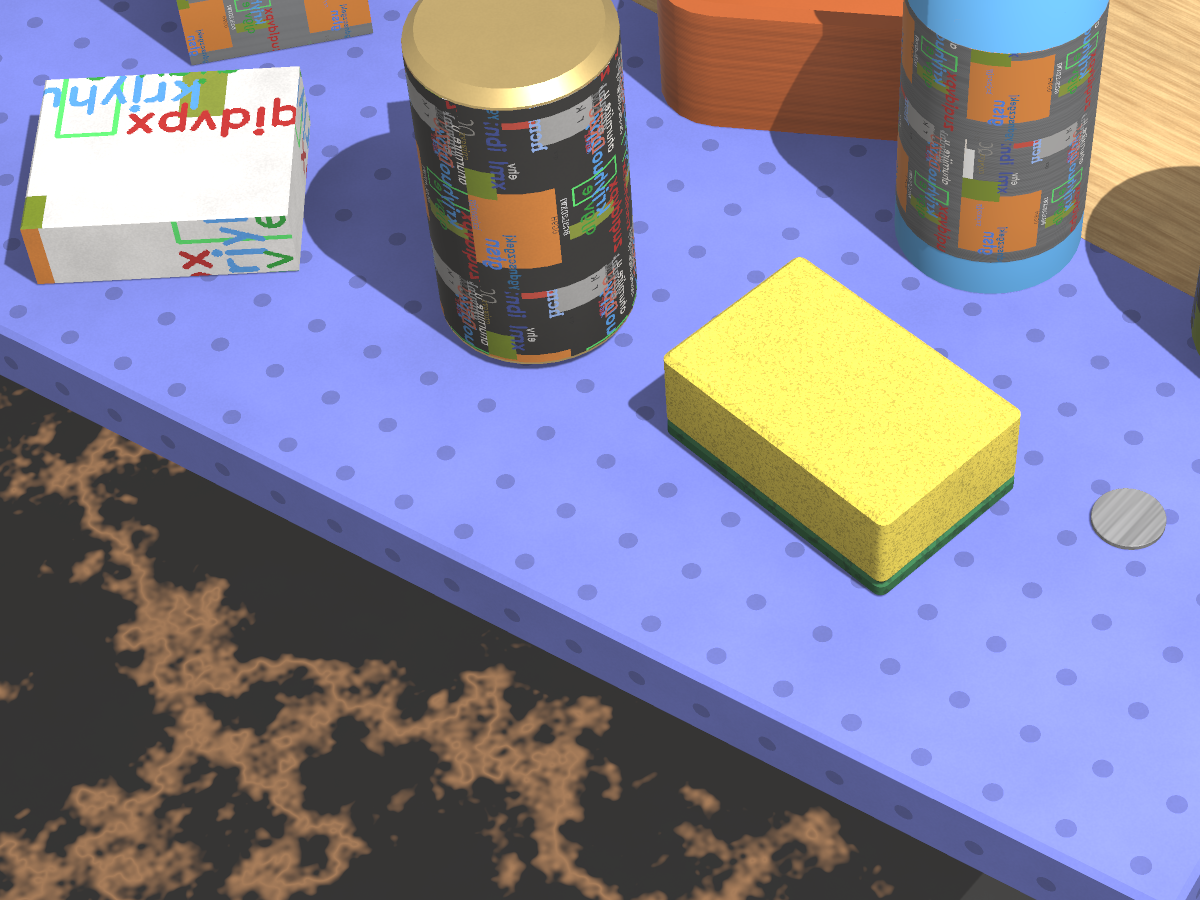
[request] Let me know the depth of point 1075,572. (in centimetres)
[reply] 80 cm
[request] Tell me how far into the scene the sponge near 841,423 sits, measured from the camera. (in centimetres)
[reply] 80 cm
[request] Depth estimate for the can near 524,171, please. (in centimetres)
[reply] 80 cm
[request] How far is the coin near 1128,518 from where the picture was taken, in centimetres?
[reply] 81 cm
